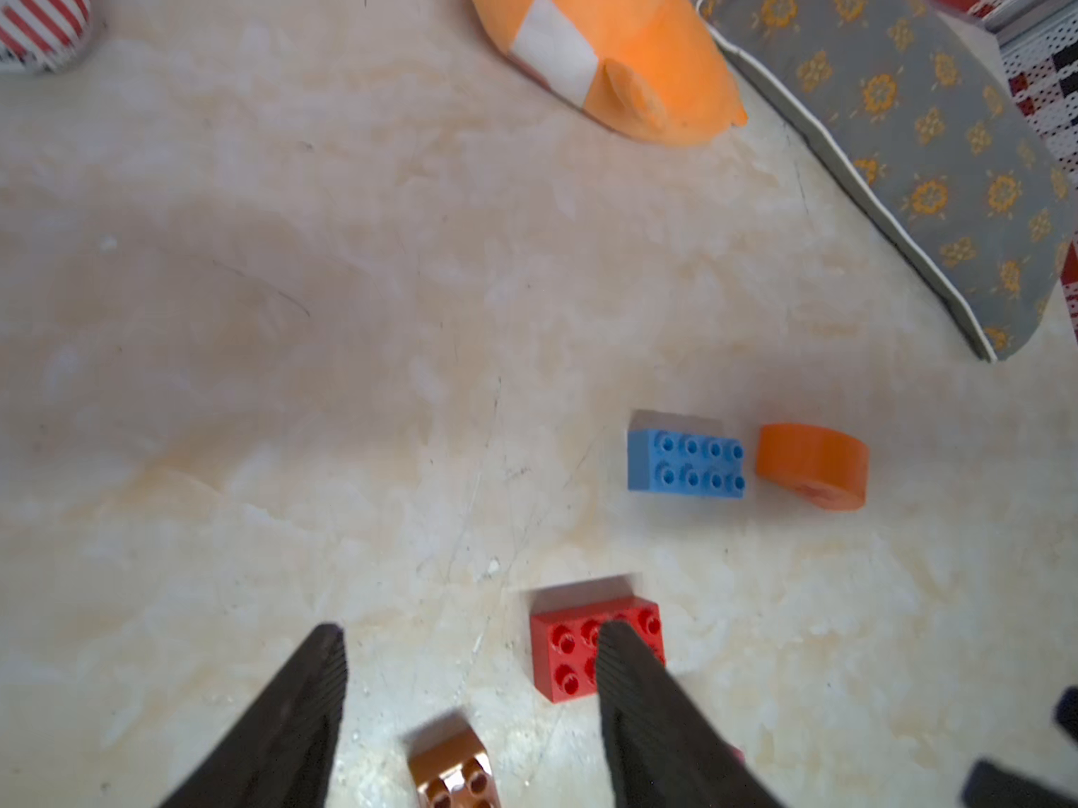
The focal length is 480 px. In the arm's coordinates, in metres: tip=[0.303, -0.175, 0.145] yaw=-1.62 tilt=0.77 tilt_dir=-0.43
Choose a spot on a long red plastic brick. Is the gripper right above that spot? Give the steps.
Long red plastic brick: at (561, 654)
Where the gripper would land: (369, 566)
Offset right in the picture ~ 0.086 m
Offset up in the picture ~ -0.037 m
Picture right, in the arm's axes = (cos(yaw), sin(yaw)) = (cos(-1.62), sin(-1.62)) = (-0.049, -0.999)
Picture up, in the arm's axes = (-sin(yaw), cos(yaw)) = (0.999, -0.049)
Move = offset right * picture right + offset up * picture up = 0.086 * (-0.049, -0.999) + (-0.037) * (0.999, -0.049) = (-0.041, -0.084) m
Target = tip + move = (0.303, -0.175) + (-0.041, -0.084) = (0.262, -0.259) m
Length of the move = sqrt((-0.041)**2 + (-0.084)**2) = 0.093 m
Lined up (within 0.02 m)? 0.093 >= 0.02, so no
